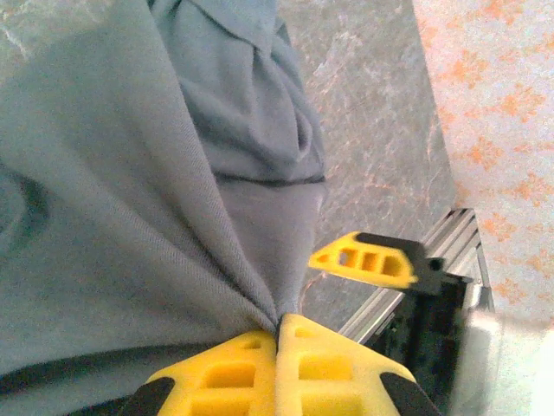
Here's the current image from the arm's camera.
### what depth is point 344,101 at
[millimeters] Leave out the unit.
404

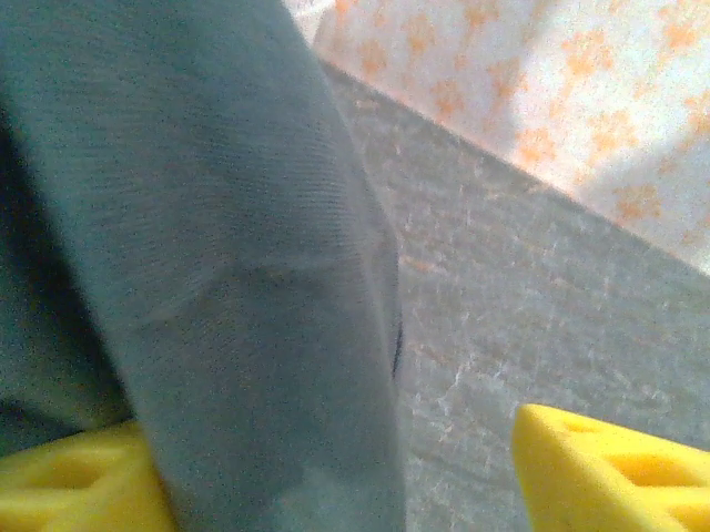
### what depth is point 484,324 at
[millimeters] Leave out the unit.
425

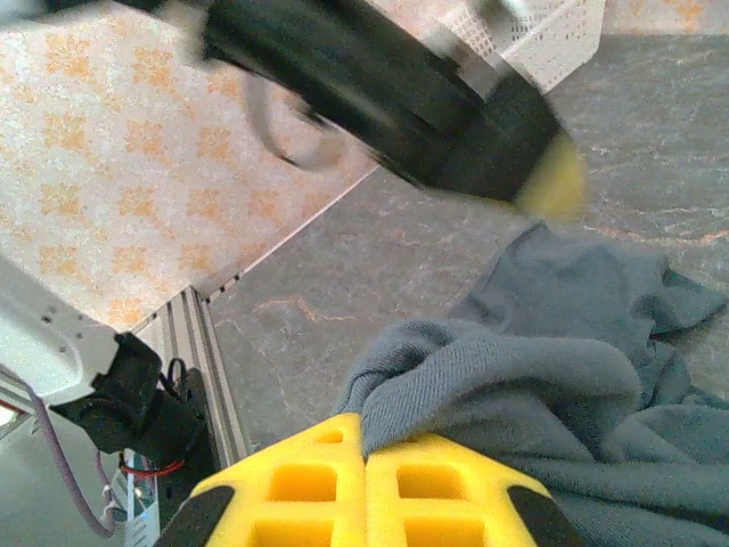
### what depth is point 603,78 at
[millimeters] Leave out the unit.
570

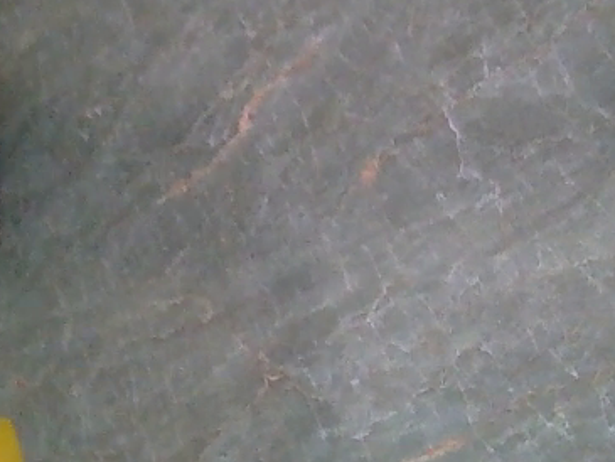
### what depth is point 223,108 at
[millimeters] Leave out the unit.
490

